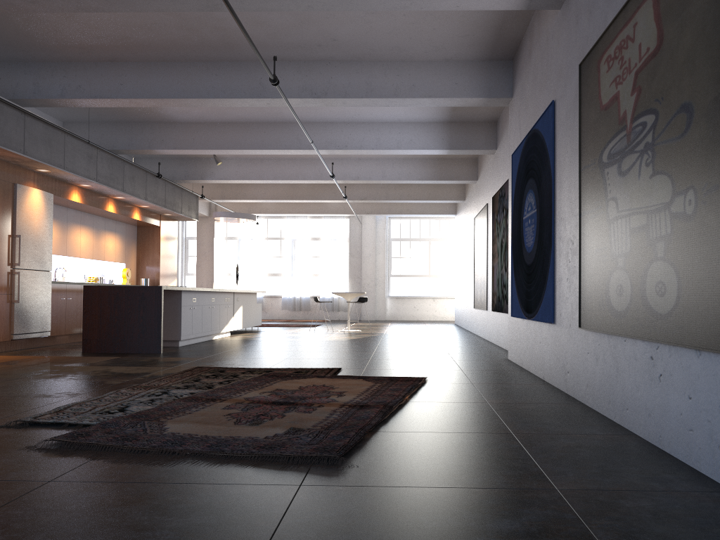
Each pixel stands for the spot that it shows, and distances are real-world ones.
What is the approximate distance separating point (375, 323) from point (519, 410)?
15.5m

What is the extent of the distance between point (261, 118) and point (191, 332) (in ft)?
12.9

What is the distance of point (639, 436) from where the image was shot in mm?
3712

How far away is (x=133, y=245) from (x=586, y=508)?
13.7 meters

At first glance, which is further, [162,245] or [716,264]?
[162,245]

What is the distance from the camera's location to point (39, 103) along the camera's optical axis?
859 cm

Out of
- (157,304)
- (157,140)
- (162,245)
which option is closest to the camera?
(157,304)

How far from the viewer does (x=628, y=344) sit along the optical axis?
12.8 feet

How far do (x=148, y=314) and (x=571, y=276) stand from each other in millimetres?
6146

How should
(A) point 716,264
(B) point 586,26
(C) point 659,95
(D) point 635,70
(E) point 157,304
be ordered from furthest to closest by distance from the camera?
(E) point 157,304, (B) point 586,26, (D) point 635,70, (C) point 659,95, (A) point 716,264

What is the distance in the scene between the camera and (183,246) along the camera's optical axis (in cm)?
2276

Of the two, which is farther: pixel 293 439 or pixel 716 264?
pixel 293 439

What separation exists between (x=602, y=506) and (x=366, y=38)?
256 inches

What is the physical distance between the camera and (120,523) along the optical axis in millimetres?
2228

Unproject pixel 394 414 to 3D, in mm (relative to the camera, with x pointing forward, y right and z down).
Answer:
(4350, 59, 914)

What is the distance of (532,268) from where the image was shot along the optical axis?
6801 mm

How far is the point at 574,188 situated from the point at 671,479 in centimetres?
293

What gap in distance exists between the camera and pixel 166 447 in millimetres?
3275

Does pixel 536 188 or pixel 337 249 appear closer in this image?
pixel 536 188

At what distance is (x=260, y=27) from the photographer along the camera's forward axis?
7294 mm

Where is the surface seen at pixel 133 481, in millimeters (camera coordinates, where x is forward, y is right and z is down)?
(2726, -1108, 868)

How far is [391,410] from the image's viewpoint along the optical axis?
442cm

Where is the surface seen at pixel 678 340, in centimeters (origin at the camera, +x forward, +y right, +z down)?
(317, 149, 29)
